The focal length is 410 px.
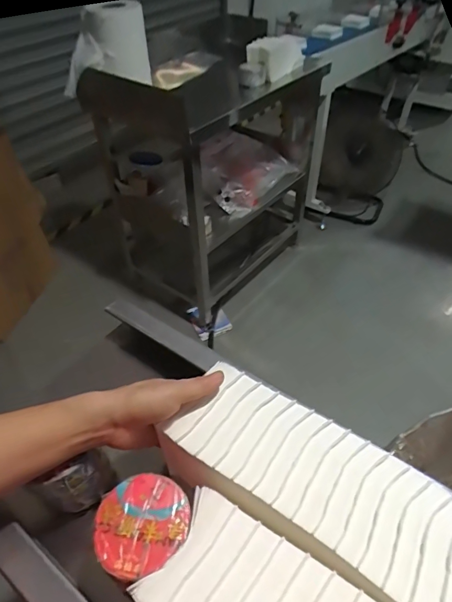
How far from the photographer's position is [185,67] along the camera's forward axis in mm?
1702

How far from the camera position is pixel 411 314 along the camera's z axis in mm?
1830

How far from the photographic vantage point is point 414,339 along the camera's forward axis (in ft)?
5.816

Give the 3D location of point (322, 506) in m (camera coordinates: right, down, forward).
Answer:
(0.081, 0.174, 0.349)

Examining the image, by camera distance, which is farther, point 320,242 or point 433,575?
point 320,242

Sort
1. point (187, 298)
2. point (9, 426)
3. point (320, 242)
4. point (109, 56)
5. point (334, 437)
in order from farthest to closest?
point (320, 242) > point (187, 298) > point (109, 56) > point (334, 437) > point (9, 426)

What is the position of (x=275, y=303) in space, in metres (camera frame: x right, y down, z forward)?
(0.233, 0.011, 1.965)

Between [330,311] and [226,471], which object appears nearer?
[226,471]

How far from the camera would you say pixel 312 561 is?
0.321 m

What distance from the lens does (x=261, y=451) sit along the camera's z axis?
15.09 inches

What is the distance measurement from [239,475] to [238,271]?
1.562 m

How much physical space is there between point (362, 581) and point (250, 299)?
65.60 inches

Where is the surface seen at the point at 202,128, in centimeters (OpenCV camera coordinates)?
(-6.7, -49.3, 118.2)

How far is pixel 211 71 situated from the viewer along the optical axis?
5.246 ft

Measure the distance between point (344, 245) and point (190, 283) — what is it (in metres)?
0.861

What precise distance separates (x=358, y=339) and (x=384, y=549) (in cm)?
155.2

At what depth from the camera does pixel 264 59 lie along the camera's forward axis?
4.458ft

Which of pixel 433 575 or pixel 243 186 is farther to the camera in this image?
pixel 243 186

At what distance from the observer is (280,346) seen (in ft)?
5.752

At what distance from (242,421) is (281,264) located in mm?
1771

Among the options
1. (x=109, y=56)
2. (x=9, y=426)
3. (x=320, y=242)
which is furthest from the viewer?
(x=320, y=242)

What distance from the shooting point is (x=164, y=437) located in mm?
398

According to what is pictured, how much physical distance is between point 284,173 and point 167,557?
1.675 m
